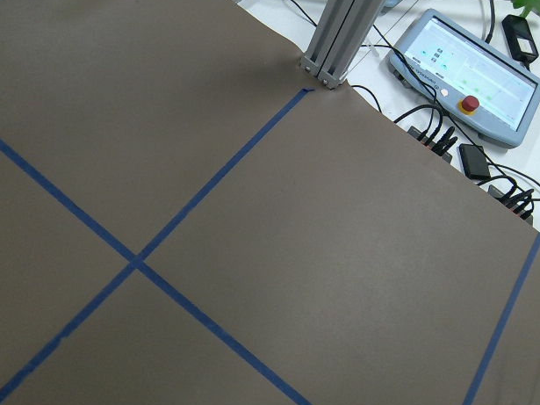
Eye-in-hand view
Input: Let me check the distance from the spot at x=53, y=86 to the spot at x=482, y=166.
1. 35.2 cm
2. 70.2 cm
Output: 2. 70.2 cm
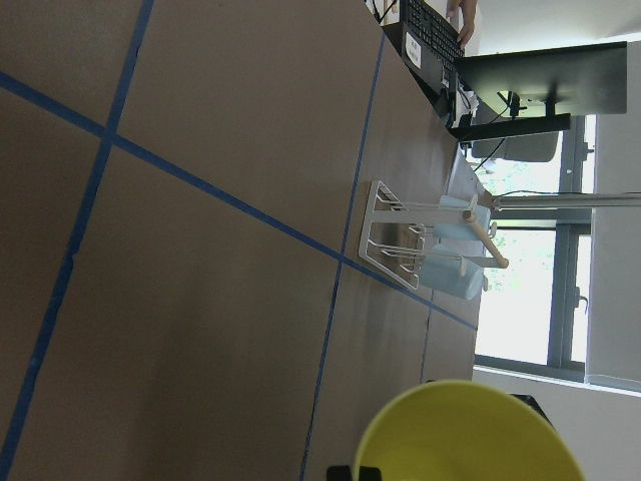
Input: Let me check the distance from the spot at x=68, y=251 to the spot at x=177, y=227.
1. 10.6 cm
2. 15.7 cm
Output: 1. 10.6 cm
